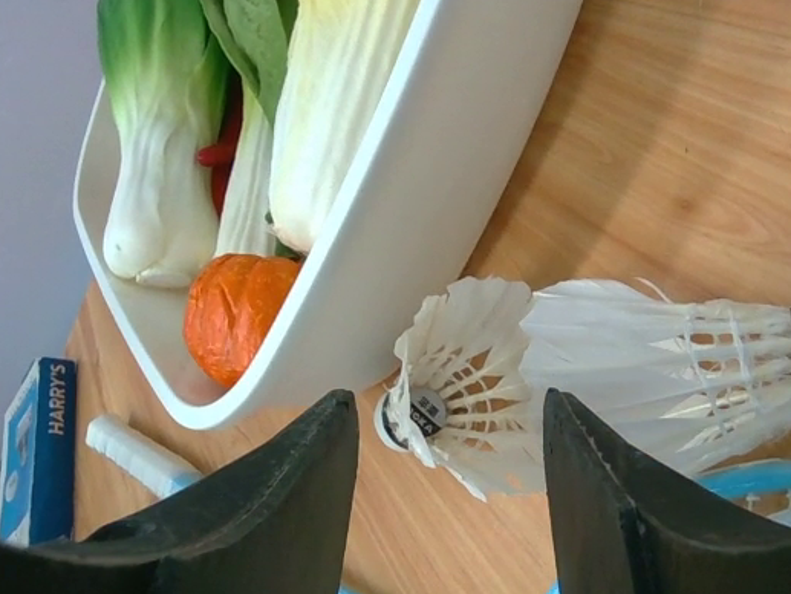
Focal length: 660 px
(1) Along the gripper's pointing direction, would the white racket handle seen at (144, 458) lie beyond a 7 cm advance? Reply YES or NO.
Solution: YES
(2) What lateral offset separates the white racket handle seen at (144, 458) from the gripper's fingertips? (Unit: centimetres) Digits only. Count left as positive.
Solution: 19
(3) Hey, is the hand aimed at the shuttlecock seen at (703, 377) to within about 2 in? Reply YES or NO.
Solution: NO
